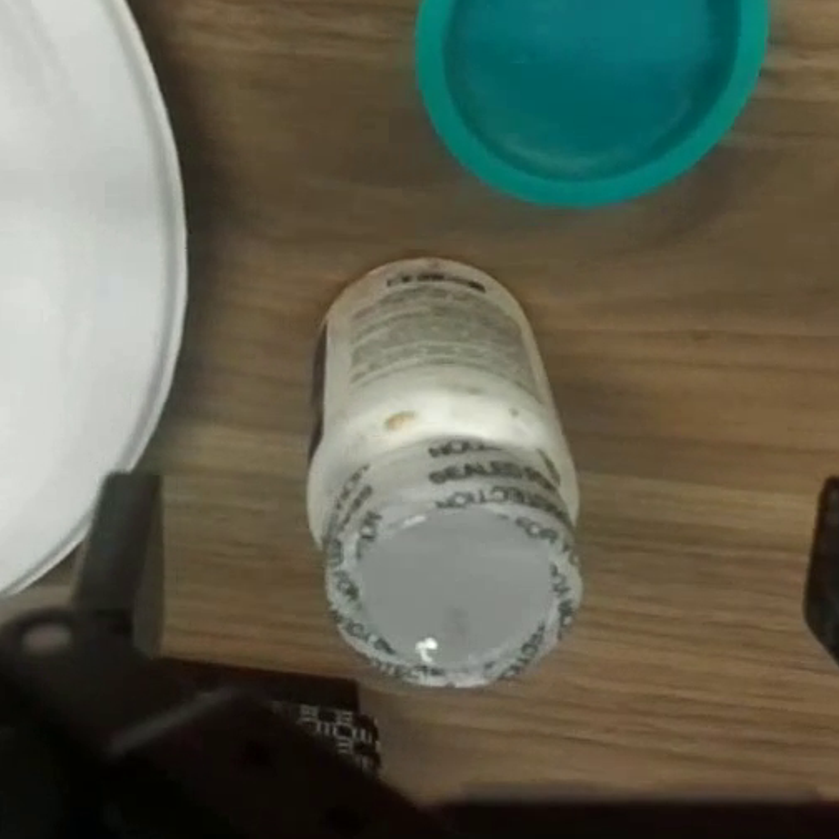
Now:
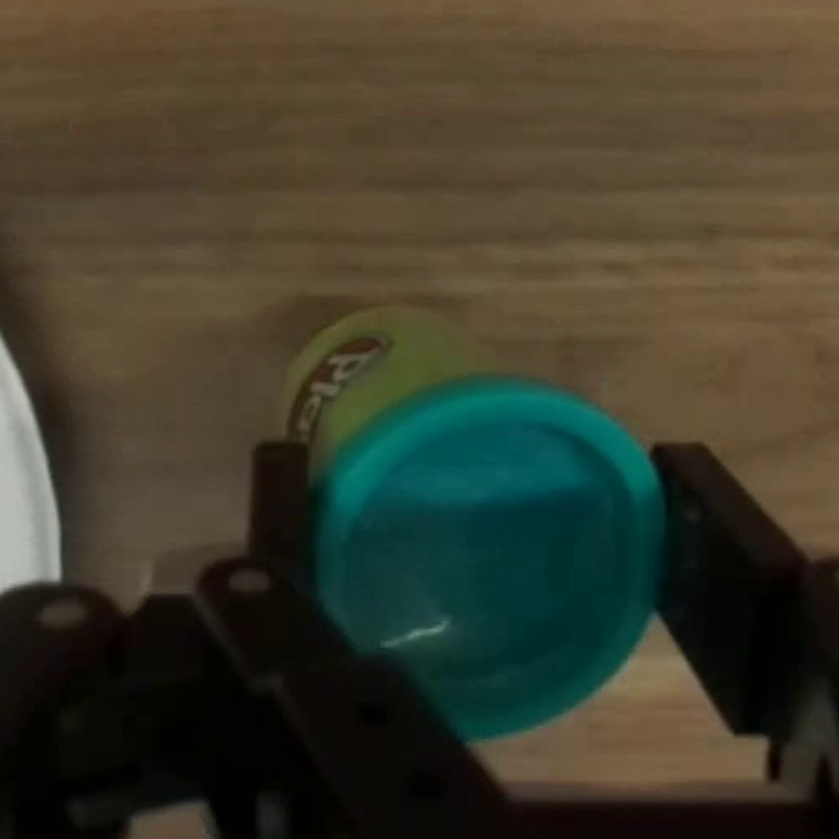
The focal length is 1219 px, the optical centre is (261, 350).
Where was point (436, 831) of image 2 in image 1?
on the gripper
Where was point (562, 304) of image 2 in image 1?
hidden
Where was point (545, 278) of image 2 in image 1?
hidden
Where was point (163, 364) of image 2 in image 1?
[322, 132]
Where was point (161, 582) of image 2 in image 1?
[298, 345]
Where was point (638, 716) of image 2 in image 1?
[744, 550]
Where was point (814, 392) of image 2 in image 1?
out of view
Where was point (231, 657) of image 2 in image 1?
on the gripper
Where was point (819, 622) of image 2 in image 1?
on the gripper
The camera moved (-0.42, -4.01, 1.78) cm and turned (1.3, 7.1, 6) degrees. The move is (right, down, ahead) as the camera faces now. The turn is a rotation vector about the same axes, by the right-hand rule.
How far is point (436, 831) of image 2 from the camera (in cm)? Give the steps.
In image 1: it moves with the camera, so can't triangulate
Depth by eye ≈ 8.3 cm
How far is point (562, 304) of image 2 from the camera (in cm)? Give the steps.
In image 1: hidden, so can't triangulate
Depth by eye ≈ 22.8 cm
